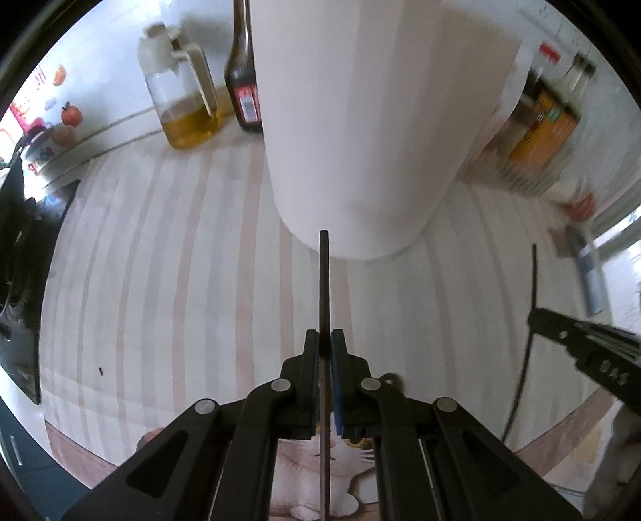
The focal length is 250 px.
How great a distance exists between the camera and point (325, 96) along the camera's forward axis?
0.084m

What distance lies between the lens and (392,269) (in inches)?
8.78

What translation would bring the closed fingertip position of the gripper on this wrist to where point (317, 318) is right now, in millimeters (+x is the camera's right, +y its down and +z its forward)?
(-2, 4, 75)

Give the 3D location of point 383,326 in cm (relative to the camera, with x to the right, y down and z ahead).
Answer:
(5.5, 4.7, 20.5)

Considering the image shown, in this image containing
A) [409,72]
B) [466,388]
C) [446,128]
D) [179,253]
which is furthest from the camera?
[179,253]

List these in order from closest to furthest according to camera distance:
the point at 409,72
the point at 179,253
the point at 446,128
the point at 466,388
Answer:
the point at 409,72, the point at 446,128, the point at 466,388, the point at 179,253

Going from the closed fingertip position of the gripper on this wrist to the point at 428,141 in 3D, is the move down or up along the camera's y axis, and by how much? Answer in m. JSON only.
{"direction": "up", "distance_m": 0.099}

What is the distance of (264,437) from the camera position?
0.051m

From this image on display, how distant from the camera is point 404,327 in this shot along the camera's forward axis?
20.5 centimetres

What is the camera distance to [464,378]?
0.189 metres

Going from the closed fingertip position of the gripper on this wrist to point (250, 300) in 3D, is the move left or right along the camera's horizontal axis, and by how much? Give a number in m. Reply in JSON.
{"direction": "left", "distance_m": 0.061}

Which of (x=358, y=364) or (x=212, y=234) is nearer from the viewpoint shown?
(x=358, y=364)

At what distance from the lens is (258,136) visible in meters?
0.279

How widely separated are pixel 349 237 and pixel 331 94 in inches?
4.59

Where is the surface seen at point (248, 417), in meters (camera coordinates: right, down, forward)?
(-0.020, 0.041, 0.058)

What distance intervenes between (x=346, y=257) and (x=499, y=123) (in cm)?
21.2

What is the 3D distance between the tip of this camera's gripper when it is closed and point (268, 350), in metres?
0.082

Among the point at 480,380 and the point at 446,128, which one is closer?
the point at 446,128

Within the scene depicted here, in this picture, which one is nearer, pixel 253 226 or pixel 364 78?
pixel 364 78

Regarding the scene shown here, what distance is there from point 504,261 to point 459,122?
22.3 centimetres

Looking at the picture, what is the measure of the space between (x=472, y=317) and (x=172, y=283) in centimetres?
30.1

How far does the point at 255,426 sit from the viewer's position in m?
0.055

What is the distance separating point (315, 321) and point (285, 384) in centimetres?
12.9

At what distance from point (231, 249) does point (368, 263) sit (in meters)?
0.130

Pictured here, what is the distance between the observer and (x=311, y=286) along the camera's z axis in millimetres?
214

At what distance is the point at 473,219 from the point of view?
0.827 feet

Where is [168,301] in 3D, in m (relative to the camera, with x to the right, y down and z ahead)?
(-0.145, 0.028, 0.202)
